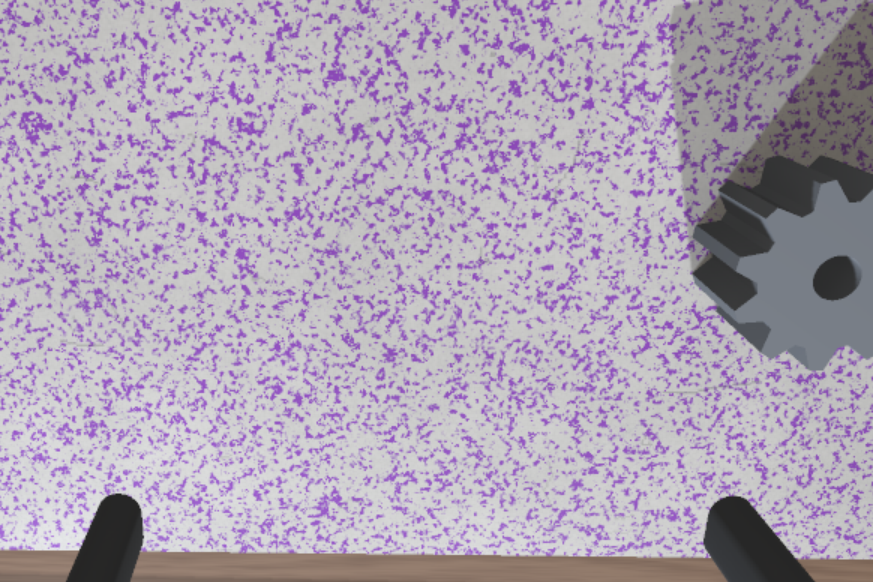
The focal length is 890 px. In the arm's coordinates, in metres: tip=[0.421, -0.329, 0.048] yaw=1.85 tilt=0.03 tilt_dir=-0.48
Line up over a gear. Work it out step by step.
Gear: pixel (797, 249)
Where the gripper would land: (394, 320)
Error right in the picture ≈ 0.071 m
Error up in the picture ≈ 0.023 m
Picture right, in the arm's axes = (cos(yaw), sin(yaw)) = (cos(1.85), sin(1.85)) = (-0.276, 0.961)
Picture up, in the arm's axes = (-sin(yaw), cos(yaw)) = (-0.961, -0.276)
Move = error right · picture right + error up · picture up = 0.071 · (-0.276, 0.961) + 0.023 · (-0.961, -0.276) = (-0.042, 0.062) m
Target = tip + move = (0.421, -0.329) + (-0.042, 0.062) = (0.379, -0.267) m
Length of the move = √((-0.042)² + 0.062²) = 0.075 m
Lined up to begin with (within 0.02 m)? 0.075 ≥ 0.02, so no
